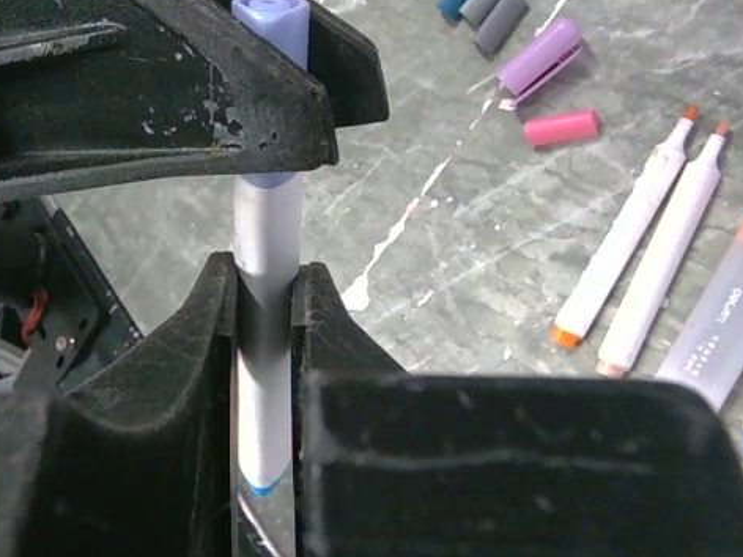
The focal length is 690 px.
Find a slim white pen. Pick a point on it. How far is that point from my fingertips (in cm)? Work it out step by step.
Where the fingertips would meet: pixel (278, 278), depth: about 14.9 cm
Slim white pen: pixel (583, 306), depth: about 28.5 cm
Ahead = object depth - fingertip depth = 28.5 - 14.9 = 13.6 cm
Right of the fingertips: about 12.2 cm
Down from the fingertips: about 2.9 cm
Distance = sqrt(ahead^2 + right^2 + down^2) = sqrt(13.6^2 + 12.2^2 + 2.9^2) = 18.5 cm
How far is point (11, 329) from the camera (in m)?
0.546
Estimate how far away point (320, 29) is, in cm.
11.0
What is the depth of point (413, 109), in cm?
36.4
